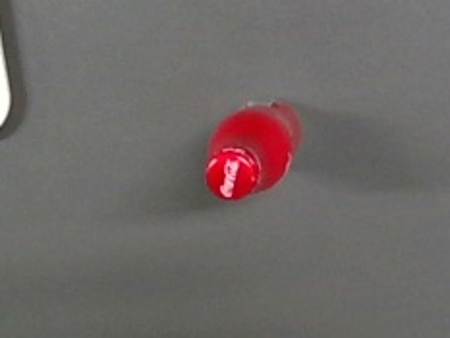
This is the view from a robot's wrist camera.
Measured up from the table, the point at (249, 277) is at 0.000 metres.
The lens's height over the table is 0.573 metres.
